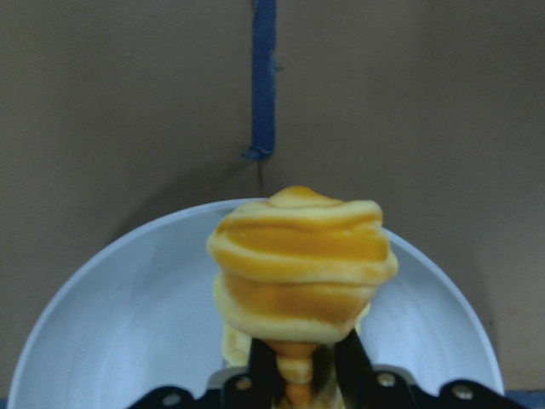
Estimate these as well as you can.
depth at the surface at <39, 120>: 7 inches
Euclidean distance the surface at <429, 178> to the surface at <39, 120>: 7 inches
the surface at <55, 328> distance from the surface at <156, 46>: 5 inches
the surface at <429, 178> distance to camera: 7 inches
